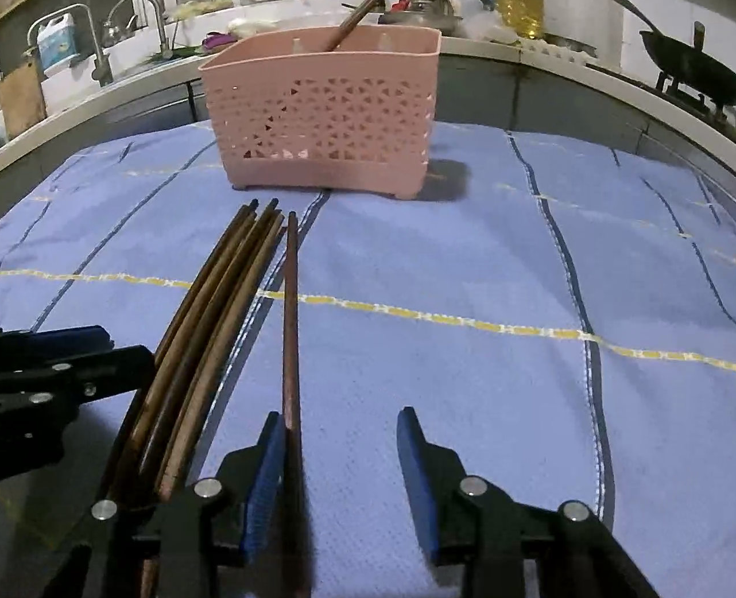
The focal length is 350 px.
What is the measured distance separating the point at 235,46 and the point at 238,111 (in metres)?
0.084

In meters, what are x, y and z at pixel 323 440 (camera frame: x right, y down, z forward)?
(-0.016, 0.053, 0.124)

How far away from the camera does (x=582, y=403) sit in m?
0.130

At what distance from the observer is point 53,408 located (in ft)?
0.200

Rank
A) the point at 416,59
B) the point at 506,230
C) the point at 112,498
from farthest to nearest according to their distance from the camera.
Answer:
the point at 506,230, the point at 416,59, the point at 112,498

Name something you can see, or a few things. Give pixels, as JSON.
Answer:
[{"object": "chopstick", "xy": [366, 6]}]

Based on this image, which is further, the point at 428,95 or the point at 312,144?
the point at 312,144

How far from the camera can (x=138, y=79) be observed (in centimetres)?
46.8

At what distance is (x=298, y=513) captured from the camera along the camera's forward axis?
0.343 ft

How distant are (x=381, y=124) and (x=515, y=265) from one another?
0.118 meters

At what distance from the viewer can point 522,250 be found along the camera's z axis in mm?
198

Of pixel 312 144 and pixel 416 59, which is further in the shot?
pixel 312 144

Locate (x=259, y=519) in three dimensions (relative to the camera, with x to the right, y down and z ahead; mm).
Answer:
(-25, 52, 69)

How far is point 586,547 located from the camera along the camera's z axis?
0.050 meters

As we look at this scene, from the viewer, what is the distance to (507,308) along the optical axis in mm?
168

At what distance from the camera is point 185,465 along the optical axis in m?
0.112

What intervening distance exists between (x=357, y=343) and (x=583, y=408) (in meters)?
0.106

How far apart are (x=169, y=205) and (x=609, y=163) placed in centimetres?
48.2
